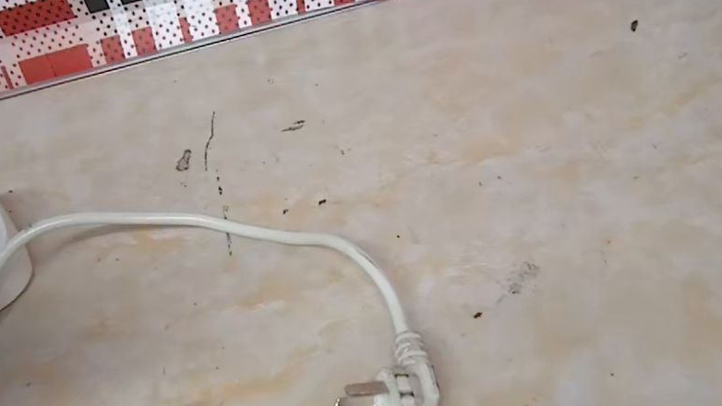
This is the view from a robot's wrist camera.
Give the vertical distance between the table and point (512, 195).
It's 0 mm up.

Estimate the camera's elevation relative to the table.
The camera is at 226 mm.

